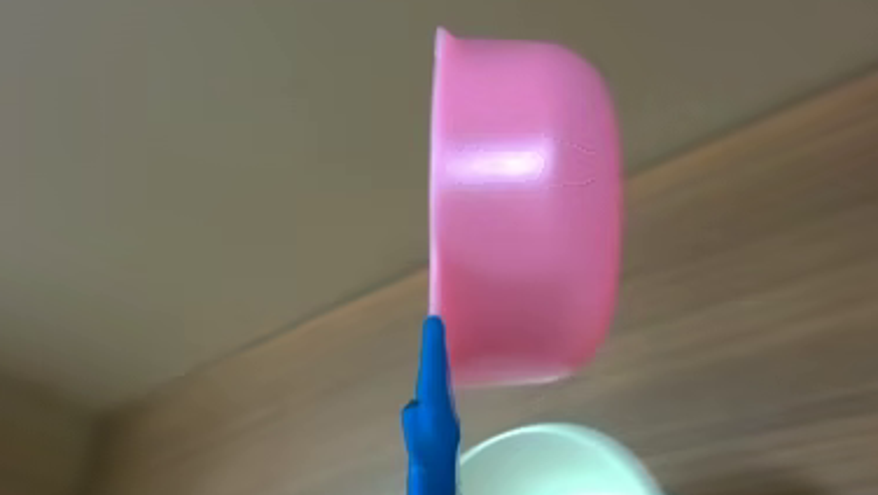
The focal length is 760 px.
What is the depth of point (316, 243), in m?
0.693
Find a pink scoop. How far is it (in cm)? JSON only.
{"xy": [526, 159], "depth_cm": 12.6}
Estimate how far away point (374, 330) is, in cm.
71.4
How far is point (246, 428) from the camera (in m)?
0.787
